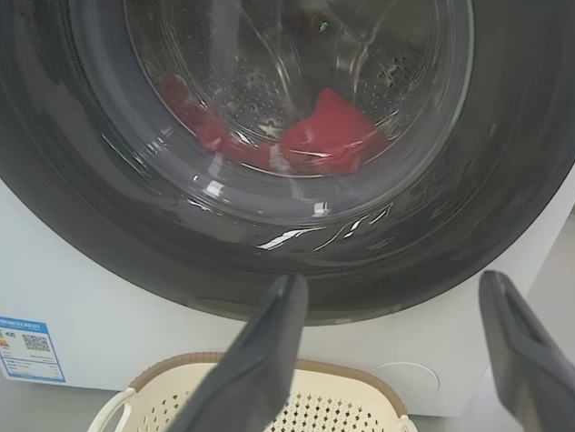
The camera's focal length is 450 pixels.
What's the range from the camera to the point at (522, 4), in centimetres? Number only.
26.4

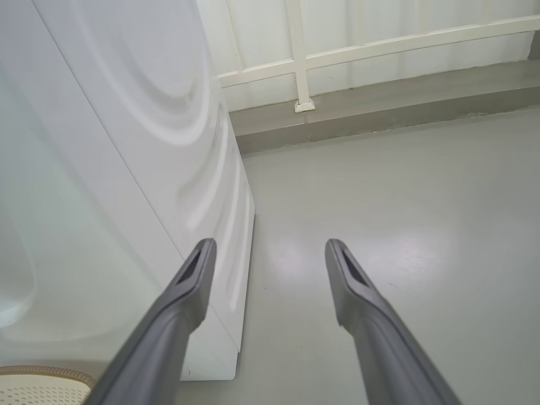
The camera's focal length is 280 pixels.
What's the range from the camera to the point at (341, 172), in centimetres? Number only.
79.6

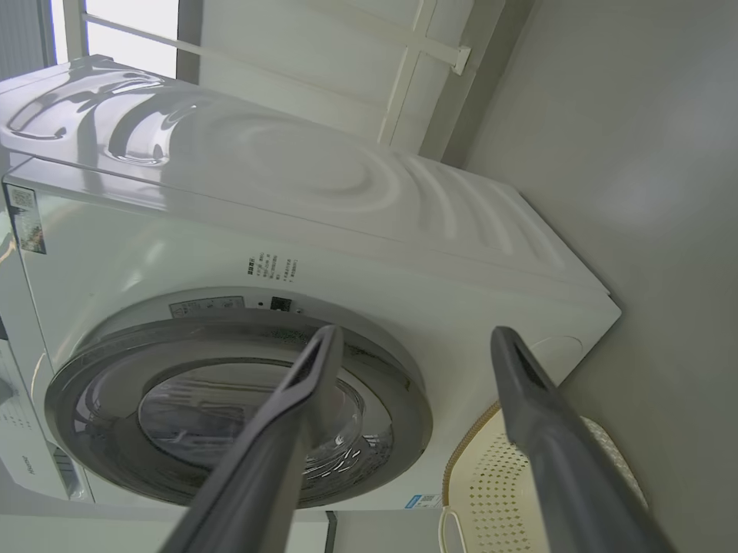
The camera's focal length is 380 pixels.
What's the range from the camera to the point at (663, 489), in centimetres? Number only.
40.8

